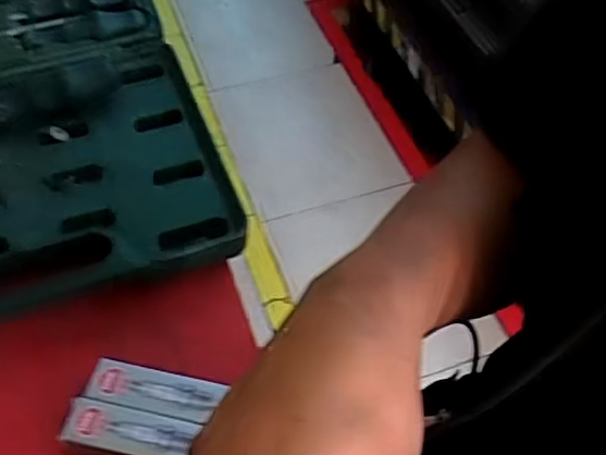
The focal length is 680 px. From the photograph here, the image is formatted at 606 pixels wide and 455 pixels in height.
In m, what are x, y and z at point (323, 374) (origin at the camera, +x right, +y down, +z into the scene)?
(0.008, 0.054, 0.247)

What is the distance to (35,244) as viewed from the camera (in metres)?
0.429

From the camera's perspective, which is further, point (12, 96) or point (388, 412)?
point (12, 96)

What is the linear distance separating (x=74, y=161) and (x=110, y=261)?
0.101 meters

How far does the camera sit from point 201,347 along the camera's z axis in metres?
0.425

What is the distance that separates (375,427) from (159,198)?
27.1 cm

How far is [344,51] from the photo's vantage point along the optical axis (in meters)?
2.592

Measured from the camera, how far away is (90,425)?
0.361m

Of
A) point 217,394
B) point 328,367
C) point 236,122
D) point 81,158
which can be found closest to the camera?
point 328,367

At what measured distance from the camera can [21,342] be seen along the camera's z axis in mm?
404

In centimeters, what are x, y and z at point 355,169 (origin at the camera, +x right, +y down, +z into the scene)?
(17.6, -19.4, 228.1)

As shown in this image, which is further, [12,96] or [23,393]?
[12,96]

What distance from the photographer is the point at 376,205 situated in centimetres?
200.5

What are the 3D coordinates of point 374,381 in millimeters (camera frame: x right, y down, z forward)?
(27, 58, 251)

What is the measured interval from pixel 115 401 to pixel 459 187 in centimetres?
22.6

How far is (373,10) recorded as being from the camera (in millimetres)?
2446

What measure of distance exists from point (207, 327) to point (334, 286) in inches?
6.88

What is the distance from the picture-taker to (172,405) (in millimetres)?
367

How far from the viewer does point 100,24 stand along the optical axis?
55.0 cm

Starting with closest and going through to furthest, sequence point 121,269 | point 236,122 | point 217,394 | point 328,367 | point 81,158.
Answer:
point 328,367, point 217,394, point 121,269, point 81,158, point 236,122

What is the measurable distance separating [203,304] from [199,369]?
0.041 m

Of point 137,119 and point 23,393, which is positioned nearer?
point 23,393

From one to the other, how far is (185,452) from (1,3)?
428 mm
